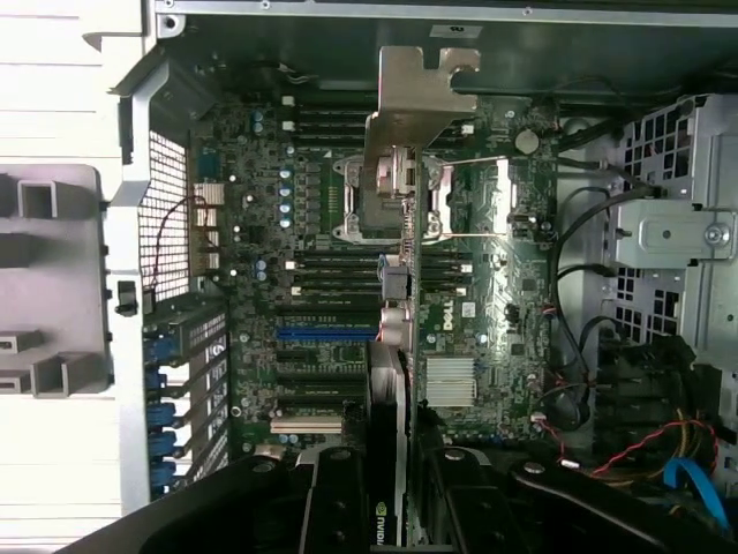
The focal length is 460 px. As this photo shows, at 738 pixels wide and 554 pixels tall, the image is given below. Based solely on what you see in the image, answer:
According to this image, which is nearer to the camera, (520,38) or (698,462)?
(520,38)

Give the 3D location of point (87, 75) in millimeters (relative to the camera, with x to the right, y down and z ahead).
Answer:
(-248, -182, 396)

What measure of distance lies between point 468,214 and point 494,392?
161mm

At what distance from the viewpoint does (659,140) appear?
0.35 metres

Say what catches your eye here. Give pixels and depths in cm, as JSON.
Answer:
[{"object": "processor socket", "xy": [371, 216], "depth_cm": 39.0}, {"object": "gpu", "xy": [390, 392], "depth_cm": 13.6}]

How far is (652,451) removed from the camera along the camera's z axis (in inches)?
12.90

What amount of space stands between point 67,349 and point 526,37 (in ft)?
1.46

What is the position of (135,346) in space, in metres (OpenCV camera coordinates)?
(-0.127, 0.035, 0.247)

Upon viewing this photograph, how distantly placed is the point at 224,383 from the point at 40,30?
346 millimetres

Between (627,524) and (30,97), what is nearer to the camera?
(627,524)

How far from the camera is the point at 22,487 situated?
16.92 inches

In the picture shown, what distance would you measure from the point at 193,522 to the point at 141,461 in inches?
8.10

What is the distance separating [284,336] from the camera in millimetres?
392

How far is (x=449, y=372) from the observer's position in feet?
1.32

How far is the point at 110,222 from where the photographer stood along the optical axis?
0.24 metres

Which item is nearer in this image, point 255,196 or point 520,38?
point 520,38

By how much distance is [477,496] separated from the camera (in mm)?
86

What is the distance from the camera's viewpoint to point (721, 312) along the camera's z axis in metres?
0.32
